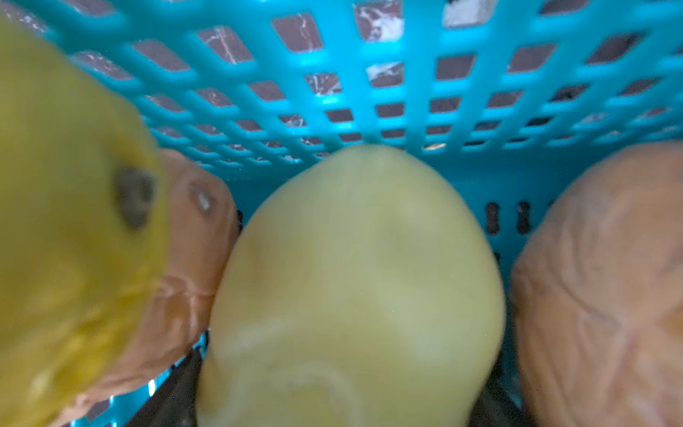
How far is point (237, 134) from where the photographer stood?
0.100m

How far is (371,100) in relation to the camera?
7.9 centimetres

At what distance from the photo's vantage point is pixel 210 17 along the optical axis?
55 mm

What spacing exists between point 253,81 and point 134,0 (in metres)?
0.027

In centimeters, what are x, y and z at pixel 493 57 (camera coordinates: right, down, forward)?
(3.1, -3.0, 6.5)

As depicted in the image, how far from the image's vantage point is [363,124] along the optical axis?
91mm

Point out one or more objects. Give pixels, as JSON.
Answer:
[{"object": "pale yellow potato", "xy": [350, 297]}]

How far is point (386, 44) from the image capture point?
62 mm

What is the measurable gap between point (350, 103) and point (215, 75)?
0.034 m

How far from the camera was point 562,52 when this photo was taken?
2.49 inches

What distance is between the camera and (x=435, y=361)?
0.221 feet

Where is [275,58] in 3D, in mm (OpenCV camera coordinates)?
(-14, -31, 65)

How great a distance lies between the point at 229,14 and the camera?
0.176 ft

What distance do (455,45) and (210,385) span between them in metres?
0.085
